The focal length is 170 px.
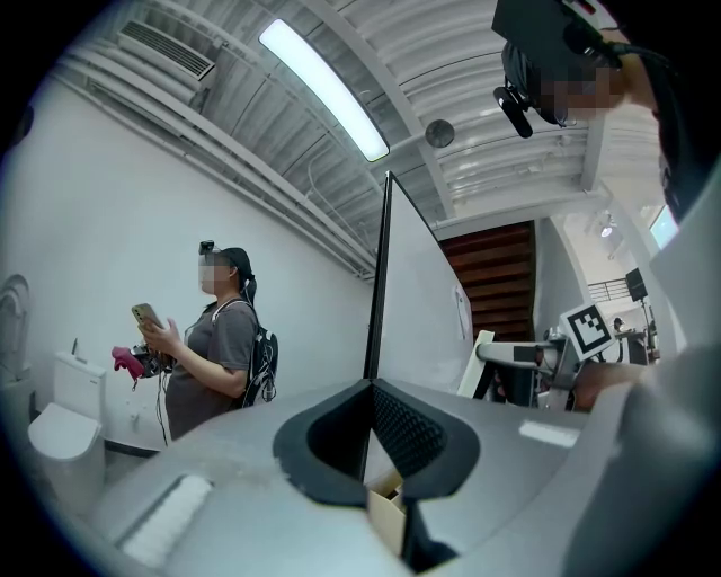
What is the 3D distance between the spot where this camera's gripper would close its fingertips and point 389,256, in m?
0.268

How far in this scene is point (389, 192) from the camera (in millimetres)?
415

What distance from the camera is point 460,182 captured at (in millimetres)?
1373

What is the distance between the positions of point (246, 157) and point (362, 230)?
5.094ft

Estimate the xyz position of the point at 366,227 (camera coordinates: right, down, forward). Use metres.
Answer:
(0.038, -0.833, 2.137)

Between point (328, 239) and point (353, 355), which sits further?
point (353, 355)

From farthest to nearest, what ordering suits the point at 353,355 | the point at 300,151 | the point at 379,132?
the point at 353,355
the point at 300,151
the point at 379,132

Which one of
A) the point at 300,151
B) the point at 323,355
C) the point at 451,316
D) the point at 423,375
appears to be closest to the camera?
the point at 423,375

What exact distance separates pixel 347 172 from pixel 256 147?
103.9cm

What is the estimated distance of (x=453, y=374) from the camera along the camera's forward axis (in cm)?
59.1

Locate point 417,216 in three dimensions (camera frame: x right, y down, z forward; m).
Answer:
(0.189, -0.261, 0.558)

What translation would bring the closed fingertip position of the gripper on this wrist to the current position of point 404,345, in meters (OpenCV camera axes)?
(0.076, 0.058, 0.221)

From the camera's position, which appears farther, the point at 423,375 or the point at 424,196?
the point at 424,196

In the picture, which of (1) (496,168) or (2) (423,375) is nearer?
(2) (423,375)

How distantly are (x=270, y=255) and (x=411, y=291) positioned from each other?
1688 millimetres

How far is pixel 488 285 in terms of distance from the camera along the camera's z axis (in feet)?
6.359

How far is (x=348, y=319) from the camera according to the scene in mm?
2276

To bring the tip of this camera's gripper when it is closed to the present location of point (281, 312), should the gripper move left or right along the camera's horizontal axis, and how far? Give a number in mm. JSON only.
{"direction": "left", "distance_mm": 842}

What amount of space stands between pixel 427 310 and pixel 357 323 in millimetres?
2005

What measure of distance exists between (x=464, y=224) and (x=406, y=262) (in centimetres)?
158.3

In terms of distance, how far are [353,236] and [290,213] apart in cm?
83.2

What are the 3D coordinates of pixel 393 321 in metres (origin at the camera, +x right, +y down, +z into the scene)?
(0.056, 0.058, 0.314)

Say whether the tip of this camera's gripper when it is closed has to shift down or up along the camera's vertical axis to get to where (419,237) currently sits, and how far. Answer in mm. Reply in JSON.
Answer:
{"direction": "up", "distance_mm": 228}

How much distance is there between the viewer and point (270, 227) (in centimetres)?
167.9

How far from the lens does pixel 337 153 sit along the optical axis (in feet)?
4.462

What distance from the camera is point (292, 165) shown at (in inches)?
58.43

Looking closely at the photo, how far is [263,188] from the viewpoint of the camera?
1.361m
